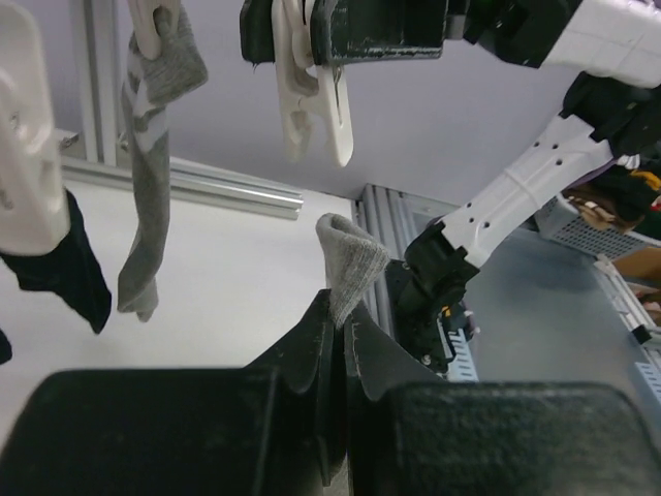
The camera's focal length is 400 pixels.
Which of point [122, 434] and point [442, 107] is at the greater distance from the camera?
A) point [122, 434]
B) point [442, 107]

B)

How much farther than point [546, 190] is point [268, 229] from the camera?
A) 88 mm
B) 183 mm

B)

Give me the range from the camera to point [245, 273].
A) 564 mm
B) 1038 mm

A)

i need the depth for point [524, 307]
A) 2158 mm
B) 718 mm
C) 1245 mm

B)

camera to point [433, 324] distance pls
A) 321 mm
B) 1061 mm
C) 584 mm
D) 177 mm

C)

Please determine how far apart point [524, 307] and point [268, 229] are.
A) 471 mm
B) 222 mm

A)

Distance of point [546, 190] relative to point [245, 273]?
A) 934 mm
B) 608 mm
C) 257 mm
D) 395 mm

D)

